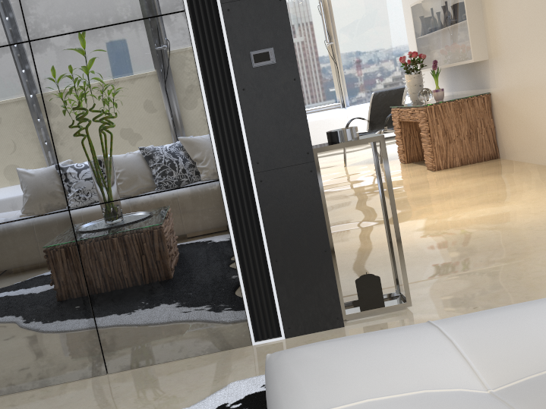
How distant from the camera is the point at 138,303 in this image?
3.15 m

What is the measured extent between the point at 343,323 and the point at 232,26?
149 cm

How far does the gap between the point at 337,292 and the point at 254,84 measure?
41.6 inches

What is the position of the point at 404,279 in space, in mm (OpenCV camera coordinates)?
(637, 366, 3310)

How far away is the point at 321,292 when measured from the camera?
10.6 ft

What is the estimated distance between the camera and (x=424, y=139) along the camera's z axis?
7.78 meters

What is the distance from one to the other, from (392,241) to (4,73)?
1960 millimetres

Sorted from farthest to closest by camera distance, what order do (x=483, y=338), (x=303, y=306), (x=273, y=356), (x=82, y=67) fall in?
(x=303, y=306), (x=82, y=67), (x=273, y=356), (x=483, y=338)

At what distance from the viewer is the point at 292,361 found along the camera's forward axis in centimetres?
170

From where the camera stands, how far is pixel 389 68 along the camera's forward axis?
12.9 metres

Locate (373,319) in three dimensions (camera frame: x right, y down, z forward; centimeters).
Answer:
(49, 56, 330)

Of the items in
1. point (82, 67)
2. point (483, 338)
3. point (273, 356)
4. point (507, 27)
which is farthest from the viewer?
point (507, 27)

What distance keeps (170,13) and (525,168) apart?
485 centimetres

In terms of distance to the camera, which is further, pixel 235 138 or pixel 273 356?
pixel 235 138

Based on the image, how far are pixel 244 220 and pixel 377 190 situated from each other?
647 millimetres

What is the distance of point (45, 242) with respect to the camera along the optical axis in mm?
3077

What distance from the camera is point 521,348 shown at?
1539 millimetres

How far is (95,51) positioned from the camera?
9.79ft

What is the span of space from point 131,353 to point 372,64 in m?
10.6

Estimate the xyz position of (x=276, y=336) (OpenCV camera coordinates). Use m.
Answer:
(0.02, 0.64, 3.25)

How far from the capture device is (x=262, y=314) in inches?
127

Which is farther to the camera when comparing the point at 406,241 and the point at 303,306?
the point at 406,241

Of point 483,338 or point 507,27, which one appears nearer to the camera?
point 483,338
